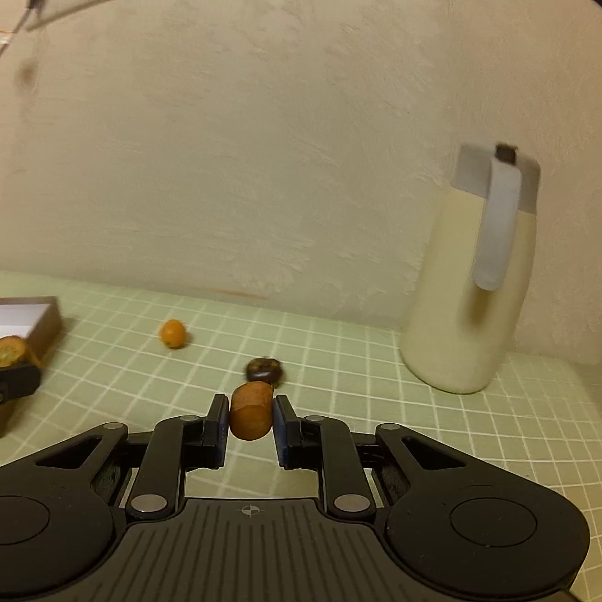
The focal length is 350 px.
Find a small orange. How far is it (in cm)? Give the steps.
Position in the image: (172, 331)
Opposite edges: (164, 324), (184, 344)
Span in the image = √((184 - 164)² + (344 - 324)²) = 28 px
Actual span ≈ 3.3 cm
Distance = focal length · actual span / span in the image = 350 · 3.3 / 28 = 41.2 cm
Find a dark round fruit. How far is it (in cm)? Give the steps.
Position in the image: (262, 368)
Opposite edges: (246, 366), (283, 374)
Span in the image = √((283 - 246)² + (374 - 366)²) = 38 px
Actual span ≈ 3.9 cm
Distance = focal length · actual span / span in the image = 350 · 3.9 / 38 = 35.9 cm
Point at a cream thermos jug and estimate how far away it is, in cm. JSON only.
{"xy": [476, 270], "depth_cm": 23.9}
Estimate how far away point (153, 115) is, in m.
0.411
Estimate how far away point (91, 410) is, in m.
0.311
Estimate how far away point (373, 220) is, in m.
0.415
